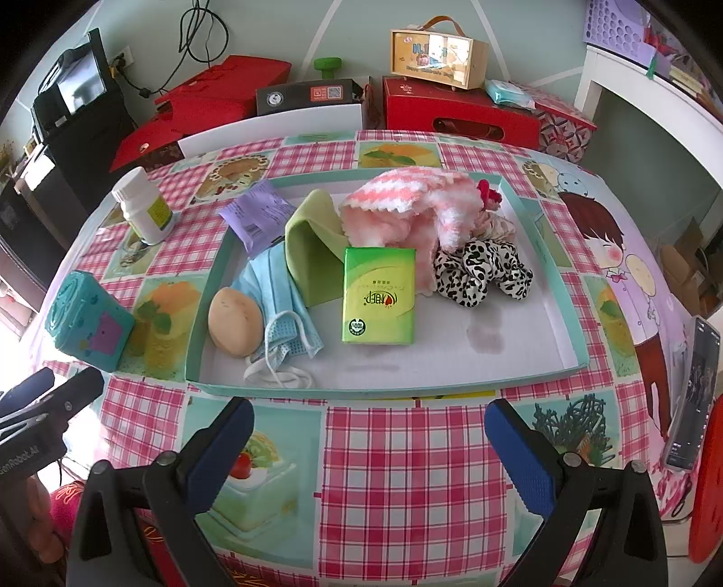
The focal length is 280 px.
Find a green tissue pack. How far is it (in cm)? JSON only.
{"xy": [377, 314], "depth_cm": 17.5}
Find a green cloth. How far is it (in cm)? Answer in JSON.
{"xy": [317, 243], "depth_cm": 18.9}
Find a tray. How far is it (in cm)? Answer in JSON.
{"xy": [500, 343], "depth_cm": 19.4}
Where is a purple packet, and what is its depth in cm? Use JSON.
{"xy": [260, 215], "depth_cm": 22.1}
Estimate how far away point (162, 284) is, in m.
0.243
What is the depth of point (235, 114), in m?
0.383
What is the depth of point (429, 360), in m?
0.191
